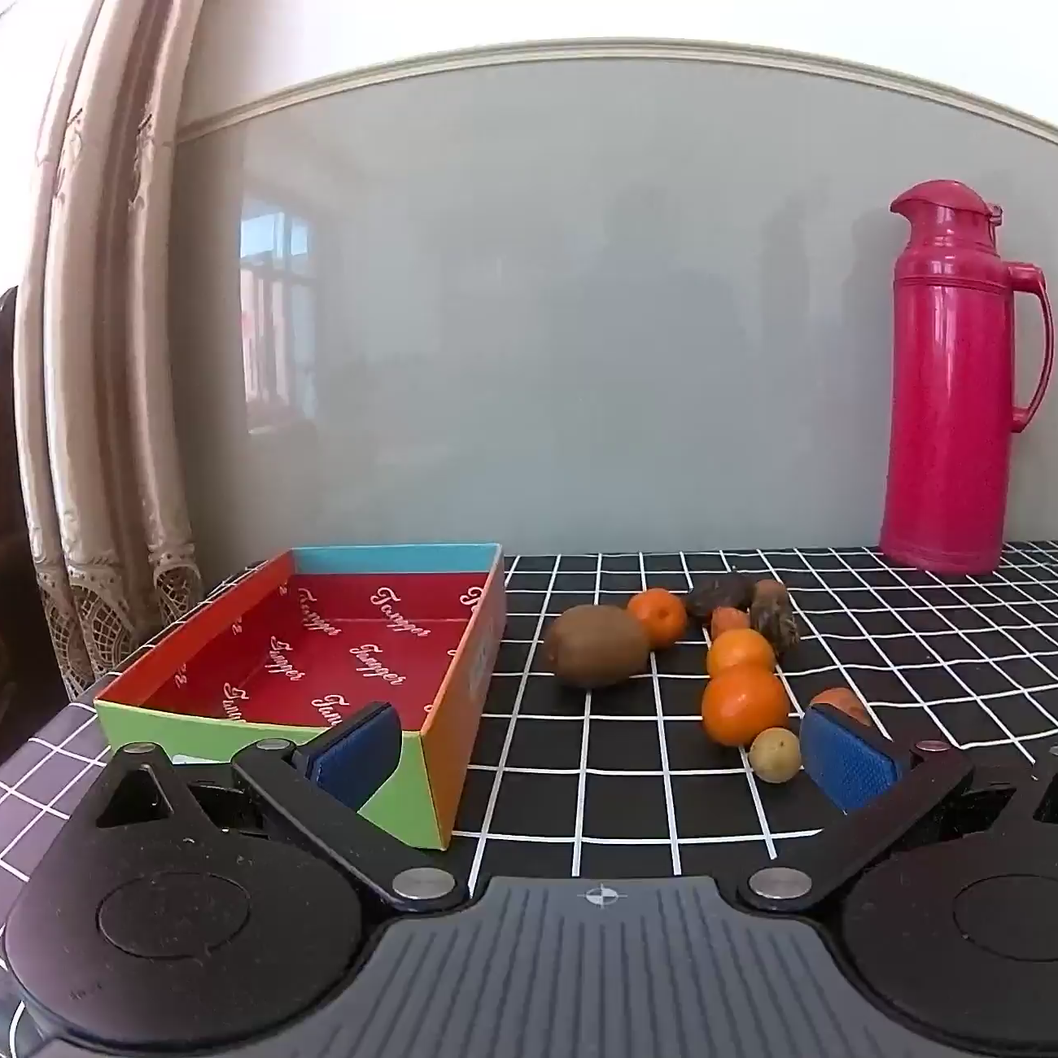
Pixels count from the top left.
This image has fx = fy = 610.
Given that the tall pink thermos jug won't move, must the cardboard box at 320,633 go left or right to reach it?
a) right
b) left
a) right
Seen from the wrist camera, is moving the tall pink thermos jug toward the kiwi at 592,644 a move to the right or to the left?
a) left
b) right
a) left
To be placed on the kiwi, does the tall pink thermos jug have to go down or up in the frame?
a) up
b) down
b) down
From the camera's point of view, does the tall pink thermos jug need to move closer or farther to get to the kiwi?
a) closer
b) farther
a) closer
